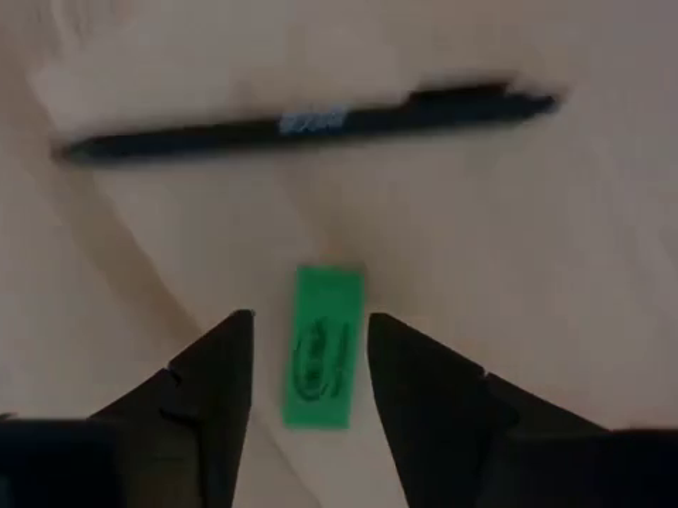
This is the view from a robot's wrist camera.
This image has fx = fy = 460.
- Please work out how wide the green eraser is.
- 2.1 cm
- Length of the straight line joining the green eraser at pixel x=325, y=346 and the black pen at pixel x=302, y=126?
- 6.6 cm
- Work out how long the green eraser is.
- 5.1 cm
